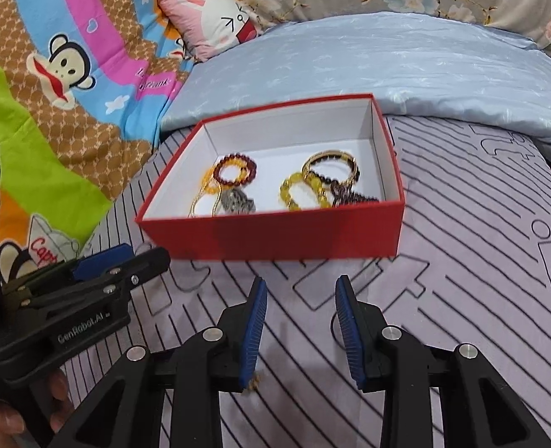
Measured from the camera, the surface at (104, 108) is 45.5 centimetres away.
Measured from the camera, the surface at (515, 155) is 22.1 centimetres away.
The distance from the camera to the surface at (110, 212) comes out to 36.2 centimetres.
distance from the surface at (515, 155) to the surface at (104, 108) is roughly 76.2 centimetres
From the look of it, the surface at (120, 325) is 10.0 centimetres from the camera.
The surface at (196, 347) lies at roughly 7.2 centimetres from the camera.
